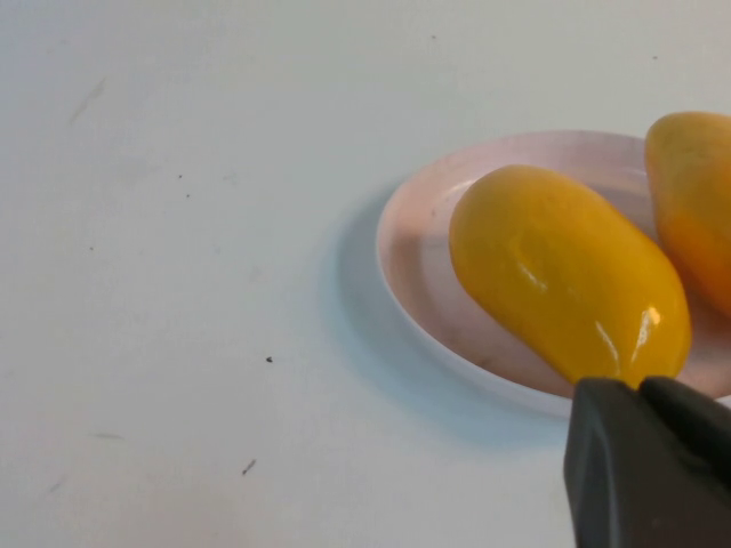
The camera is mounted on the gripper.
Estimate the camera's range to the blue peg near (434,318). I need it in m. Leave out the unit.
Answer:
Not visible
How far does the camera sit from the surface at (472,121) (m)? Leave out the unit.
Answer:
0.423
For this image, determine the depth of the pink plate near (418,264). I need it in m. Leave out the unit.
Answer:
0.326
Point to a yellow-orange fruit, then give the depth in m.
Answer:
(565,274), 0.241m
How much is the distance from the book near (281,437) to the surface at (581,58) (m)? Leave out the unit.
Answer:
No book in this image
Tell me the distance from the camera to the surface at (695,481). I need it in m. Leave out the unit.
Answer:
0.082
